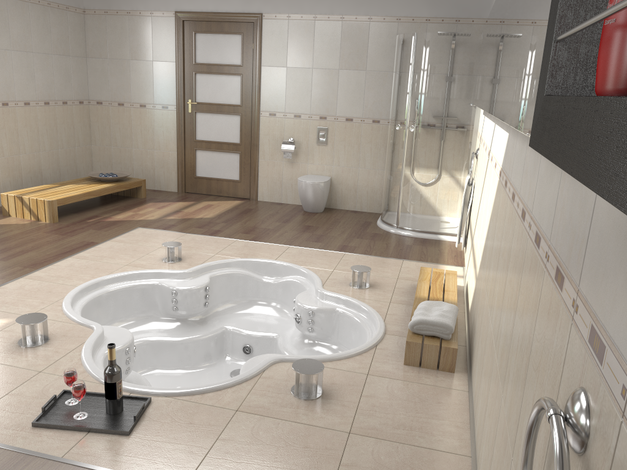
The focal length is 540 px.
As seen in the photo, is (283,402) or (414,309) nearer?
(283,402)

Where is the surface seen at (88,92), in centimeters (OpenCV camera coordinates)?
(-283, -180, 682)

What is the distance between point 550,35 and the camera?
688 mm

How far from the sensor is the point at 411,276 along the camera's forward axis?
4193mm

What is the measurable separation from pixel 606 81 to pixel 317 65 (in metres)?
5.80

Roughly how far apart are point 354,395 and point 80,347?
1454 millimetres

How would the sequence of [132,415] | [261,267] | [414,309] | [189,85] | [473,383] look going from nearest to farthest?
[132,415]
[473,383]
[414,309]
[261,267]
[189,85]

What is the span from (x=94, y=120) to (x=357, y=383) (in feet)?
18.5

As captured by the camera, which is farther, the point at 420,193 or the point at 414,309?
the point at 420,193

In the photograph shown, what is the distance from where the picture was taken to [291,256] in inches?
179

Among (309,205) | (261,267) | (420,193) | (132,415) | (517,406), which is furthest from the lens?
(309,205)

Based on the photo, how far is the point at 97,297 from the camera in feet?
12.0

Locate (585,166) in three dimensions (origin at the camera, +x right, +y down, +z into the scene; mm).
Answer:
(219, -55, 436)

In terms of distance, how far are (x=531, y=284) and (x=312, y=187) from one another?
459 centimetres

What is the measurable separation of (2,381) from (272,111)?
4457 millimetres

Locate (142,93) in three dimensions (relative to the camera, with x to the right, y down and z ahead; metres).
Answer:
(-2.10, -1.73, 6.65)

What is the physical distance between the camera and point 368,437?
2.23 m

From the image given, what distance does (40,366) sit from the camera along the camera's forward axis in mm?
2632

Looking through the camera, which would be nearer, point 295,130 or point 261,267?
point 261,267

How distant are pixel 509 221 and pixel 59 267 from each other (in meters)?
3.29

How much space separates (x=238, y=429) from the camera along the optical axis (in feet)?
7.35

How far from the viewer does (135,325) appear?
392cm

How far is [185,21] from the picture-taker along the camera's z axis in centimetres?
631
